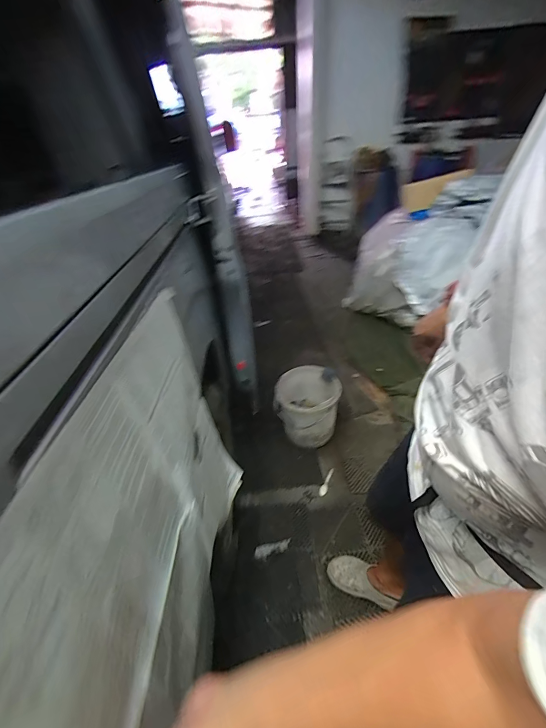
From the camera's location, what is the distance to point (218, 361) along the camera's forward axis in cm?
134.7

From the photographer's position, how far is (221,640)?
1.04 meters

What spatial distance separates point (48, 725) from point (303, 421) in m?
1.32

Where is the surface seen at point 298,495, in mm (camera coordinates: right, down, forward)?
(113, 580, 1497)

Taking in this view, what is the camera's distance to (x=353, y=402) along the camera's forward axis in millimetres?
1938

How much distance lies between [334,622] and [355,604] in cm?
8.8

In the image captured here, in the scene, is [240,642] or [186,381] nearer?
[186,381]

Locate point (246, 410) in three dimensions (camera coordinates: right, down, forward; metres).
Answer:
(-0.123, 0.218, 1.575)

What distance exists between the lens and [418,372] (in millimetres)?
2040

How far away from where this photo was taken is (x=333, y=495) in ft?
4.85

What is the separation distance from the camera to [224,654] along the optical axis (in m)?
1.01

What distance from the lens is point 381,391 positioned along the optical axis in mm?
1978

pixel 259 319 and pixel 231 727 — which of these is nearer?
pixel 231 727

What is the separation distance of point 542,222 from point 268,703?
0.43 metres

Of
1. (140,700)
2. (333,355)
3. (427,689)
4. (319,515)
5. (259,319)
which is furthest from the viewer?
(259,319)

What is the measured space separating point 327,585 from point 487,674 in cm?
107.6

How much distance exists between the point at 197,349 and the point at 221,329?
0.14 metres

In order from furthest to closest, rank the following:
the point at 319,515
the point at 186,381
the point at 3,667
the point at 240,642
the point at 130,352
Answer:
the point at 319,515, the point at 240,642, the point at 186,381, the point at 130,352, the point at 3,667

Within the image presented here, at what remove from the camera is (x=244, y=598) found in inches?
45.32

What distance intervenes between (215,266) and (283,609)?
1.19 m

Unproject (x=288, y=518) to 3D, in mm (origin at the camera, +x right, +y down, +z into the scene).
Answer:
(62, 640, 1405)

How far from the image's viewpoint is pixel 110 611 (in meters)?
0.32

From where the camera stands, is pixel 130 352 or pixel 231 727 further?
pixel 130 352
